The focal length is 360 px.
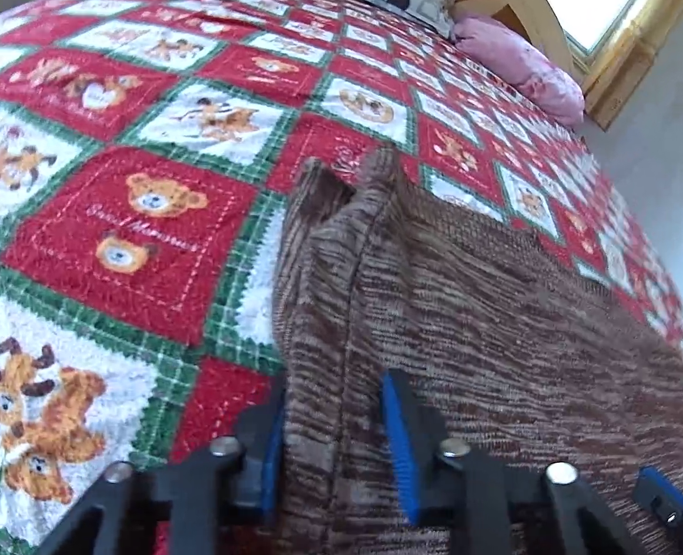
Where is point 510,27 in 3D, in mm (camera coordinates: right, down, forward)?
(735, -1097, 1159)

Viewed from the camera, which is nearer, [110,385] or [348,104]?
[110,385]

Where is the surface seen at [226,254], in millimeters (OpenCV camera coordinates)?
(-48, -10, 144)

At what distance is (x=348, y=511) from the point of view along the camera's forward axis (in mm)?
87

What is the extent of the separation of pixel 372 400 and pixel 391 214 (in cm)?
8.7

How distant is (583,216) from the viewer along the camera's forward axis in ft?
1.389

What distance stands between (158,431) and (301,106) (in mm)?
229

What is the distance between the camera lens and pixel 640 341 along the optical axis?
9.56 inches

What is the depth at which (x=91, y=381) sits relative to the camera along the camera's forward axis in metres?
0.091

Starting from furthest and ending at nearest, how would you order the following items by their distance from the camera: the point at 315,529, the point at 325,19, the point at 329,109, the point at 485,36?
the point at 485,36 → the point at 325,19 → the point at 329,109 → the point at 315,529

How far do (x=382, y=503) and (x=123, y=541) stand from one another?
0.075 m

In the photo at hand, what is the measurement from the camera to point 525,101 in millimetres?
924

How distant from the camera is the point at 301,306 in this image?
4.76 inches

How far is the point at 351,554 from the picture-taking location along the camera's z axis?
0.081m

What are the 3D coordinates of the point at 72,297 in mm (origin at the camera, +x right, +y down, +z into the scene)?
(-98, 6, 103)

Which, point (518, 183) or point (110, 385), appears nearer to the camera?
point (110, 385)

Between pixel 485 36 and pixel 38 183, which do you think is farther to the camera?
pixel 485 36

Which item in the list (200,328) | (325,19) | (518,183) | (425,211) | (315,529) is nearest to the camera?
(315,529)

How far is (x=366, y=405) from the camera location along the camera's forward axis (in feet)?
0.364

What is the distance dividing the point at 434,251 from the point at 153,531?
163mm

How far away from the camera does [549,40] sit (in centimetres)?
114.5

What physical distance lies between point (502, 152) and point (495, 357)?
1.060ft

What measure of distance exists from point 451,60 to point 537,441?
0.878m
